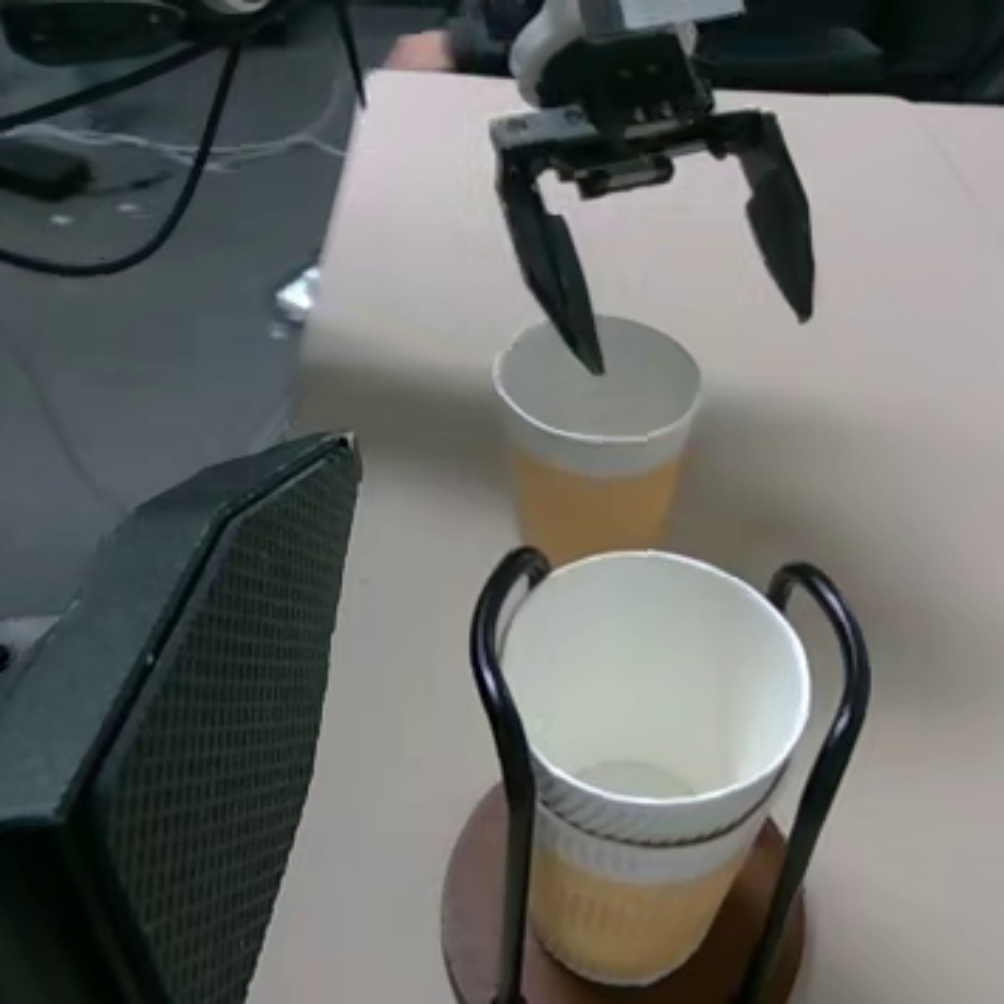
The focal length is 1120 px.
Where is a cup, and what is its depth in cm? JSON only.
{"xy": [657, 677], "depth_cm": 30.4}
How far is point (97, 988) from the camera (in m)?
0.061
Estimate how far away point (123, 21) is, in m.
0.422
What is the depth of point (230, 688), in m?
0.073
